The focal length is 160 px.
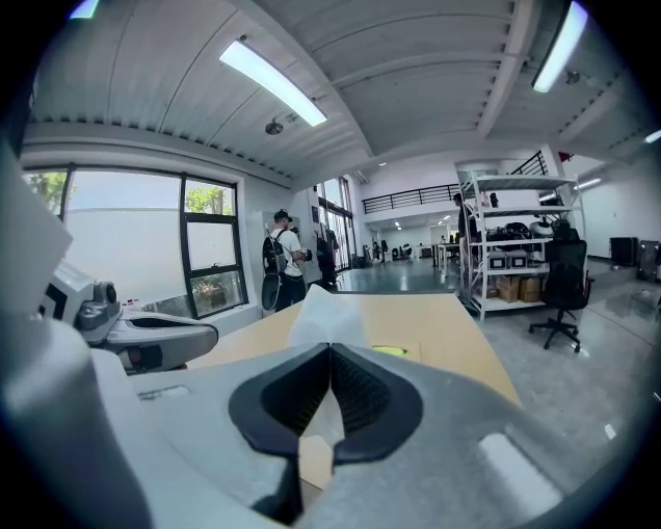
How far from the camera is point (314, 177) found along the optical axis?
110.92 inches

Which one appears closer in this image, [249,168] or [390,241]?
[249,168]

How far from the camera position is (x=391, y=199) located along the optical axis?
425.2cm

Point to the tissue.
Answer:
(328, 316)

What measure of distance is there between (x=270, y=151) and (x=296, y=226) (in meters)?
1.296

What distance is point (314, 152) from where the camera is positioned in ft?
7.387

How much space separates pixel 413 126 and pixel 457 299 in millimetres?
2416

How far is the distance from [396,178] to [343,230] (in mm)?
2222

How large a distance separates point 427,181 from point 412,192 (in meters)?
0.558

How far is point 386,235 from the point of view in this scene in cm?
501.0

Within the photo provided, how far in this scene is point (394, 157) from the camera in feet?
7.204

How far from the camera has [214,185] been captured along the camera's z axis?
6.583 feet

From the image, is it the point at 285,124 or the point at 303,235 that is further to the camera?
the point at 303,235

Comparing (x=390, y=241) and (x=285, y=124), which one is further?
(x=390, y=241)

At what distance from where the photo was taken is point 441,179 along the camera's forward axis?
350.8cm

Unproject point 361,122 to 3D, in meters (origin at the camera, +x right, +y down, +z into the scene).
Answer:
(0.395, -1.879, 1.634)

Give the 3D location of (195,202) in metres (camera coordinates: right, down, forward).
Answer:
(-1.934, -0.894, 1.778)

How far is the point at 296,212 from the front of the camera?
3.293 m
